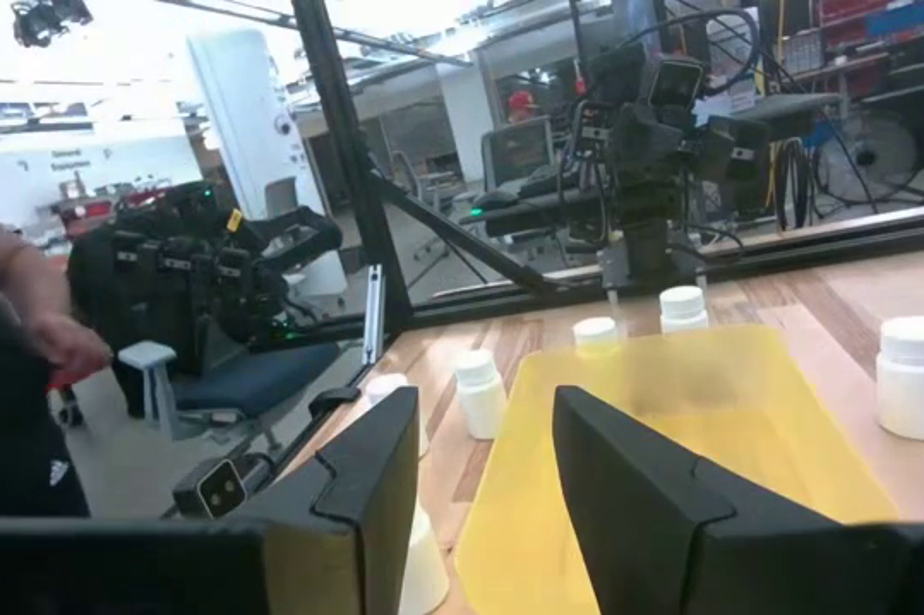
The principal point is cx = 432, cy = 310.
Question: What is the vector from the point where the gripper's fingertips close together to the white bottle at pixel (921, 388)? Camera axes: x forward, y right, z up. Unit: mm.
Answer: (226, 284, -27)

